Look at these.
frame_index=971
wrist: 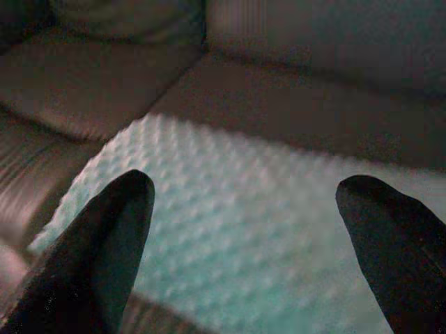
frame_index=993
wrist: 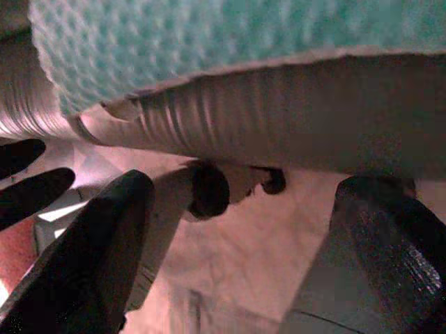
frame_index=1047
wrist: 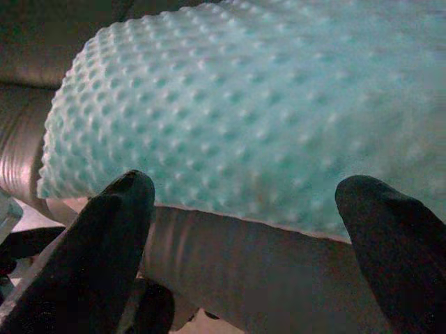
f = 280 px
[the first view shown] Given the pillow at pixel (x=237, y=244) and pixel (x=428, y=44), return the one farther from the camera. Pixel (x=428, y=44)
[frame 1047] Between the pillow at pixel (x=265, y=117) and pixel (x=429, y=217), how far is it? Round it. 8 centimeters
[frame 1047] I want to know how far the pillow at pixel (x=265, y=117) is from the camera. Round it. 14 centimeters
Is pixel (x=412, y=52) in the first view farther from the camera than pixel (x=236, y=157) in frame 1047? Yes
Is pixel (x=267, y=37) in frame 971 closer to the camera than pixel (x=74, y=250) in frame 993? No
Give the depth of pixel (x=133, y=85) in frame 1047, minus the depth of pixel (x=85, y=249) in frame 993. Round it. 12 centimeters
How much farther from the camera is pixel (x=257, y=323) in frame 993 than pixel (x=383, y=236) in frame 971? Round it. 87 centimeters
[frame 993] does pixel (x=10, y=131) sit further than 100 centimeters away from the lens No
